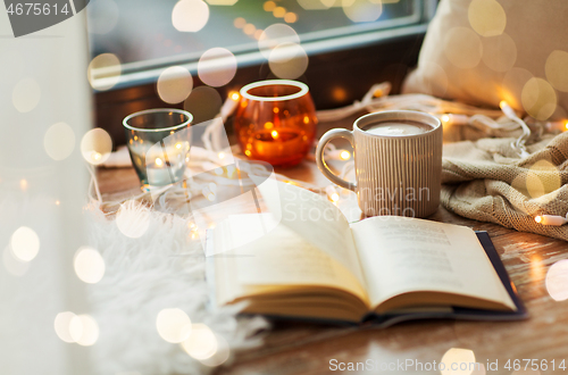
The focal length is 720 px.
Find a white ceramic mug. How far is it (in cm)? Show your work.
Location: (392, 163)
Endpoints: (331, 130), (440, 188)
Apparent size = sqrt((440 - 331)^2 + (188 - 130)^2) = 123 px
True size ≈ 12.1 cm
Depth = focal length * true size / apparent size = 720 * 12.1 / 123 = 70.8 cm
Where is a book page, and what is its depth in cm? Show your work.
Location: (424, 259)
Endpoints: (356, 243), (499, 278)
Apparent size = sqrt((499 - 356)^2 + (278 - 243)^2) = 147 px
True size ≈ 12.8 cm
Depth = focal length * true size / apparent size = 720 * 12.8 / 147 = 62.7 cm
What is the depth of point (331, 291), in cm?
58.1
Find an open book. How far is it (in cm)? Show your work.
Location: (353, 265)
Endpoints: (208, 249), (512, 285)
Apparent size = sqrt((512 - 208)^2 + (285 - 249)^2) = 306 px
True size ≈ 25.8 cm
Depth = focal length * true size / apparent size = 720 * 25.8 / 306 = 60.7 cm
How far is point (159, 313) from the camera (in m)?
0.584
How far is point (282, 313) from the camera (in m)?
0.584
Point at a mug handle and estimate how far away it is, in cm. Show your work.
Location: (324, 164)
Endpoints: (331, 130), (337, 184)
Apparent size = sqrt((337 - 331)^2 + (184 - 130)^2) = 54 px
True size ≈ 5.6 cm
Depth = focal length * true size / apparent size = 720 * 5.6 / 54 = 74.7 cm
